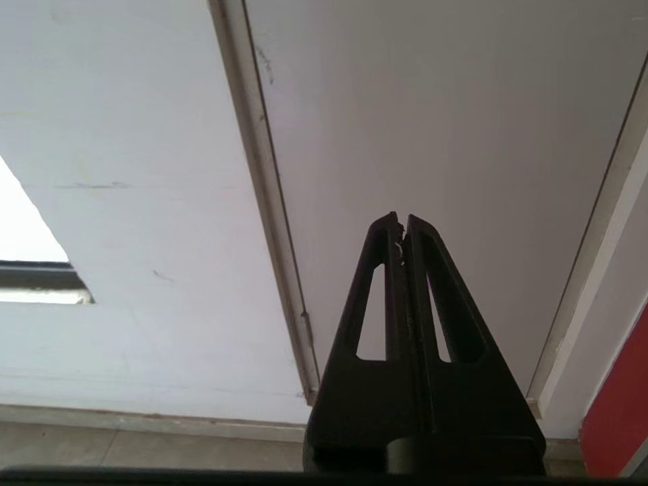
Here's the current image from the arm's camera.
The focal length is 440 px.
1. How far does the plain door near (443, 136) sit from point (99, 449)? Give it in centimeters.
approximately 128.7 centimeters
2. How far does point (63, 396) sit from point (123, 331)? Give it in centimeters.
approximately 44.5 centimeters
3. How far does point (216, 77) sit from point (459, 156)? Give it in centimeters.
approximately 36.3 centimeters
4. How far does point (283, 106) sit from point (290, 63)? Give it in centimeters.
approximately 6.4 centimeters
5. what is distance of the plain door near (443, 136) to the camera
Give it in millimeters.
approximately 633 millimeters
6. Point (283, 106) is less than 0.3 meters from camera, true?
no
